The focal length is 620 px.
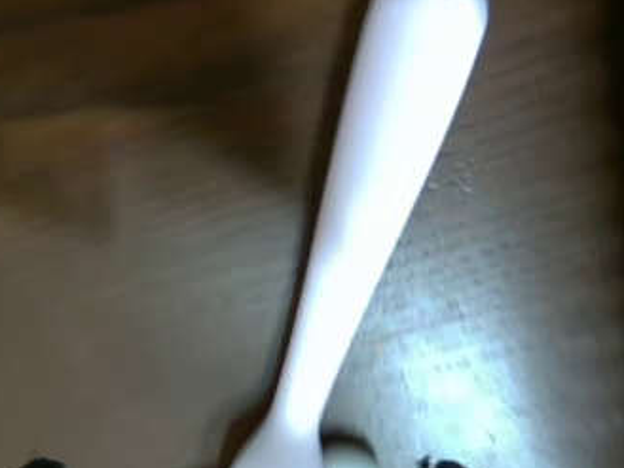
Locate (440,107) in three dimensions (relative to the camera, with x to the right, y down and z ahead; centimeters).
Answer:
(2.4, -2.4, 12.1)

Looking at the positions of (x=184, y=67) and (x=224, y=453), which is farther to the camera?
(x=224, y=453)

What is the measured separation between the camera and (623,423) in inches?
6.26

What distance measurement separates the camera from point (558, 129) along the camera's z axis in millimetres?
132

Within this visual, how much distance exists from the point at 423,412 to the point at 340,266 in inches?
1.89

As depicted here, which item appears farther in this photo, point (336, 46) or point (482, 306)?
point (482, 306)

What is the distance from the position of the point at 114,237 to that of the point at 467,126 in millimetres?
77

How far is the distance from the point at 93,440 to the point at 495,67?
0.412 feet

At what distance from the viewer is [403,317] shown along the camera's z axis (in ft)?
0.471

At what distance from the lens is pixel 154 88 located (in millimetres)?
121

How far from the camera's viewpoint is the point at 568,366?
152 millimetres

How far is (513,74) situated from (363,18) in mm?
32

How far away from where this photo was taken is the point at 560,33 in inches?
4.95

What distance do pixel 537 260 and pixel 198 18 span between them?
88 mm

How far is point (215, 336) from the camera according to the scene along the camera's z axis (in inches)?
5.55

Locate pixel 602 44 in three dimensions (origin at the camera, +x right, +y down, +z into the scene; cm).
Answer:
(5.5, -3.6, 12.7)

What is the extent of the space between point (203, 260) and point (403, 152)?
48 millimetres

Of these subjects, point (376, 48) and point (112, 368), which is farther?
point (112, 368)

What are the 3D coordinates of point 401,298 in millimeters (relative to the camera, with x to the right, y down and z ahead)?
(20, 15, 142)

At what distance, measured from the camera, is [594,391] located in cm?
15.5

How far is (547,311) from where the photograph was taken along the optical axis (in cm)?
14.6
